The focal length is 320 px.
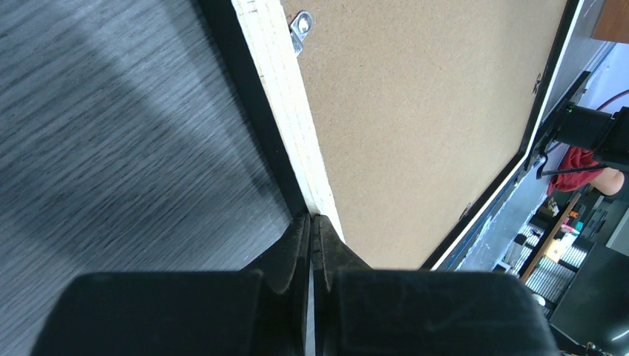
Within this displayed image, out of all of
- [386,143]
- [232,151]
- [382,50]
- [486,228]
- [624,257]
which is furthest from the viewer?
[624,257]

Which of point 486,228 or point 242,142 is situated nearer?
point 242,142

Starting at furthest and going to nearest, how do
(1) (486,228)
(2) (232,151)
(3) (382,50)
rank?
(1) (486,228), (3) (382,50), (2) (232,151)

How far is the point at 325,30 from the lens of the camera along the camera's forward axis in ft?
0.400

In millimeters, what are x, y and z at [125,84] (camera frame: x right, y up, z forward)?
(-53, 27, 89)

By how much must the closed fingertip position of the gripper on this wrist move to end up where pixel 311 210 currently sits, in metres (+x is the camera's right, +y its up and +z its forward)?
(0.001, 0.005, -0.008)

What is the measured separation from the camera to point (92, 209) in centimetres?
9.8

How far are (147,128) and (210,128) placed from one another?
21 mm

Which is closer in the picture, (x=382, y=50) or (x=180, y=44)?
(x=180, y=44)

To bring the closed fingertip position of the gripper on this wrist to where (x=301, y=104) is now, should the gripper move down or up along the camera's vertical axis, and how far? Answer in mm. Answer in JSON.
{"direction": "up", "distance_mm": 43}

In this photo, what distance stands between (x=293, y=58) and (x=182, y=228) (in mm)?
76

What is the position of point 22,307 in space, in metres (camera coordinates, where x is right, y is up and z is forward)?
(-0.088, -0.039, 0.096)

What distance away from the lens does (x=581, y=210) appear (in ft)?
9.348

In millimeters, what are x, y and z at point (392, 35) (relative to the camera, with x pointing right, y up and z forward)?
(37, 68, 150)

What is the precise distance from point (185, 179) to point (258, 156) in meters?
0.031

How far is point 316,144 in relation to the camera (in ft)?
0.406

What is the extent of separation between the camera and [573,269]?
10.671 feet

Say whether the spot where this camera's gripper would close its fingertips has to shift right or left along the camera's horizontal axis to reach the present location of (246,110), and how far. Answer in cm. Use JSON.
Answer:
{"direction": "left", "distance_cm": 2.3}

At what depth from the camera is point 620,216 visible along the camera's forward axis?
3279 mm

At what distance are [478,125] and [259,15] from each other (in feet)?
0.839

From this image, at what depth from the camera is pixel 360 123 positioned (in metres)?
0.164

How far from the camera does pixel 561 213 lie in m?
2.733

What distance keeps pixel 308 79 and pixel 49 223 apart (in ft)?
0.321

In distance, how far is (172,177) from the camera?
111 mm

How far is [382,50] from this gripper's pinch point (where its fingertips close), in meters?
0.086

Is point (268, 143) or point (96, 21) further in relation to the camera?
point (268, 143)

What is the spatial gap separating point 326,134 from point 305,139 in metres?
0.033
